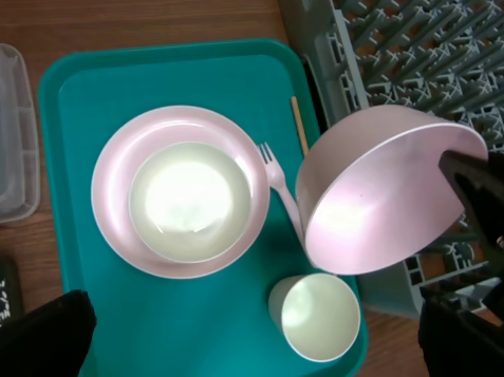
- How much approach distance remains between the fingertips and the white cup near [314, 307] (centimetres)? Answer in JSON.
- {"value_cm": 20.1}
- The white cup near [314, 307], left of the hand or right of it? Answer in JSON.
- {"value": "right"}
